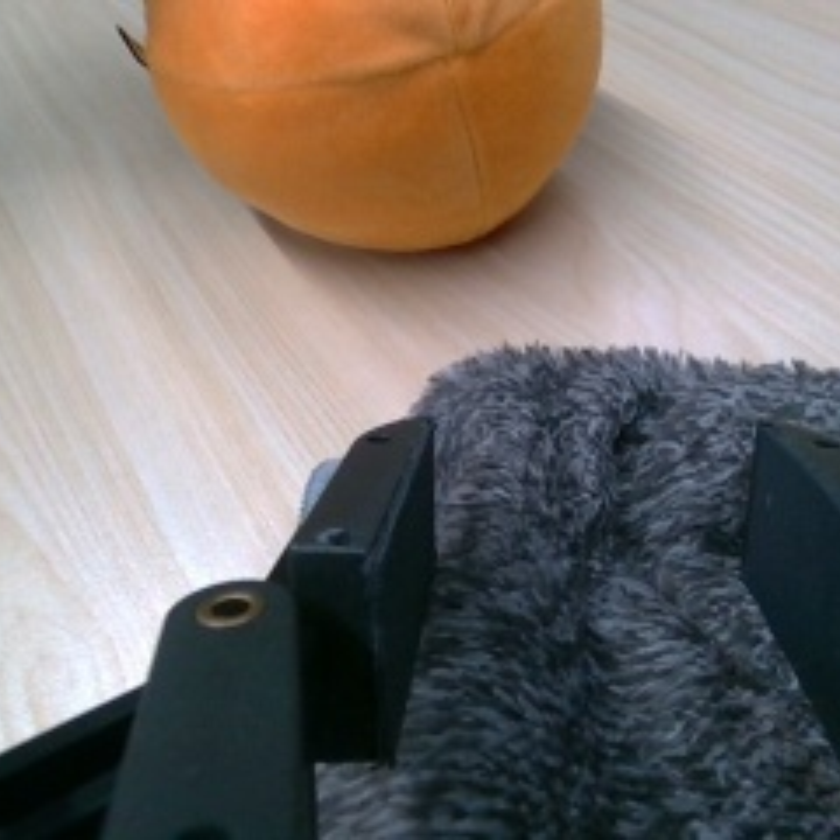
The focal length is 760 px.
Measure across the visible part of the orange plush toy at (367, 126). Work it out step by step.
Real span ~ 10.7 cm
Endpoints: (176, 126), (579, 126)
Span in pixels = 579 - 176 = 403 px
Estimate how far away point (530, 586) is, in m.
0.105
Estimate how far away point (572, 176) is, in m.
0.260
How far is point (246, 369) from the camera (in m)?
0.219
